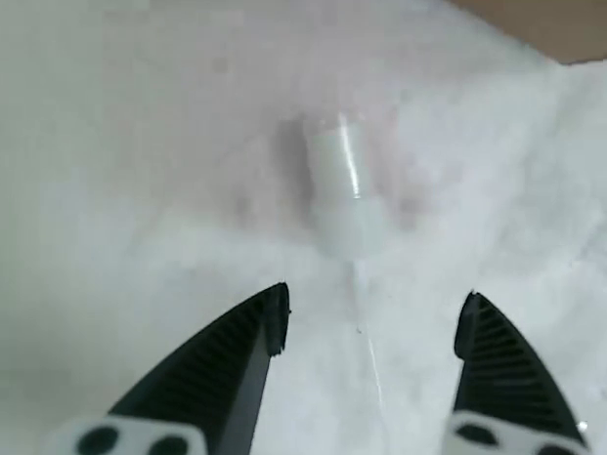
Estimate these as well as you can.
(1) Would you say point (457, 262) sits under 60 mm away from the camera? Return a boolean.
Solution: False
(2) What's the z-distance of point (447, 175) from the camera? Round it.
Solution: 14 cm.
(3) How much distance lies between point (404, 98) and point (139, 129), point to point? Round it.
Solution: 8 cm.
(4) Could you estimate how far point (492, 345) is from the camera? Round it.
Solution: 10 cm.
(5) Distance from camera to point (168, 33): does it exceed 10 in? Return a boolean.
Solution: False
